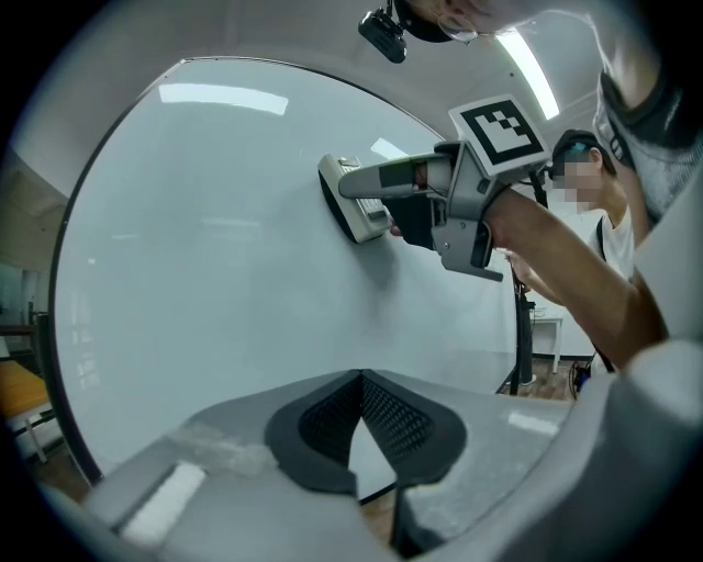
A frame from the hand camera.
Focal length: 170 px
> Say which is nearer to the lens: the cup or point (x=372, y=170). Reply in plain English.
I can't spot any cup.
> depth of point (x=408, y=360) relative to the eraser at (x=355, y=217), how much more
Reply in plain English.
About 1.8 in further away.
